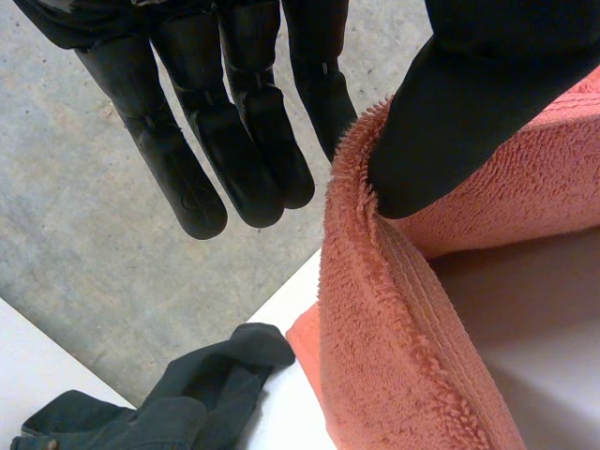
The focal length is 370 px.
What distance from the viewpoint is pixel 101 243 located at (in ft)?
1.967

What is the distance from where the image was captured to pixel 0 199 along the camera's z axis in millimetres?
566

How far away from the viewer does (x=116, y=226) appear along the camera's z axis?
60.2 centimetres

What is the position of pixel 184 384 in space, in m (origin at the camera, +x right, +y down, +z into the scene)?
(-0.106, 0.143, 0.333)

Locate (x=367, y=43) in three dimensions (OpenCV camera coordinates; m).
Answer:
(0.120, -0.334, 0.662)

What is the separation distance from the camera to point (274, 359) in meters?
0.382

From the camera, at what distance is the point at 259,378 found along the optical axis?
0.368m

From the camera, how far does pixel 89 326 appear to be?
60.5 cm

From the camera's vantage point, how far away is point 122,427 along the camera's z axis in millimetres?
272

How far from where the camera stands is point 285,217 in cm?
65.6

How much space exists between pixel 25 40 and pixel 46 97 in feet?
0.281

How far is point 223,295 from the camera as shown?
64.4cm

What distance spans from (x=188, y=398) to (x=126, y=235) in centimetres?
41.3

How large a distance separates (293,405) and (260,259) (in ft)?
1.159

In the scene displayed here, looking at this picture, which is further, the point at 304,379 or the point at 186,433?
the point at 304,379

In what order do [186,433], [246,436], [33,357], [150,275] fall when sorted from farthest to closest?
[150,275] > [33,357] > [246,436] > [186,433]

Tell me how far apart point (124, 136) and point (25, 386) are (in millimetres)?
379

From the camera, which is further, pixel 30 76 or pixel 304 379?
pixel 30 76

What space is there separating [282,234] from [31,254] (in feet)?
1.328

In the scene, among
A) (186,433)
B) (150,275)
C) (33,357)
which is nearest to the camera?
(186,433)

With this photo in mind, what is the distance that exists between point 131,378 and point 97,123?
0.428 meters

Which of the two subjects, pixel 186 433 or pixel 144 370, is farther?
pixel 144 370

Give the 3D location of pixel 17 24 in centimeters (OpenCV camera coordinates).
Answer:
(-42.9, -30.8, 55.4)
